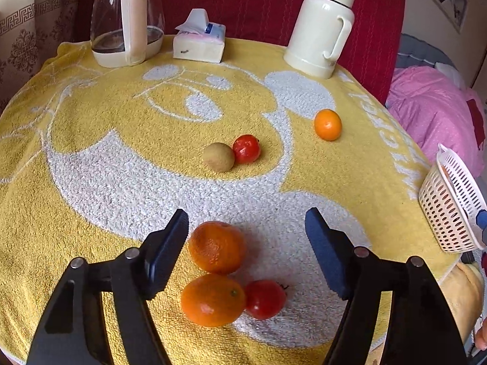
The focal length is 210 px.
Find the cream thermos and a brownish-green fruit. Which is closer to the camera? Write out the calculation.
Cream thermos: at (322, 27), depth ~ 34.5 cm
Brownish-green fruit: at (218, 156), depth ~ 18.5 cm
Depths: 18.5 < 34.5
Answer: brownish-green fruit
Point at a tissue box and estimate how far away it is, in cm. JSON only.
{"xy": [199, 43], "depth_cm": 32.5}
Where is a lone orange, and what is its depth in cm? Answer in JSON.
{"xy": [327, 124], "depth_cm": 25.3}
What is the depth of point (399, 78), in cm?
113.2
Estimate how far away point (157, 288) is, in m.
0.064
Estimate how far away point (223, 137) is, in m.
0.231
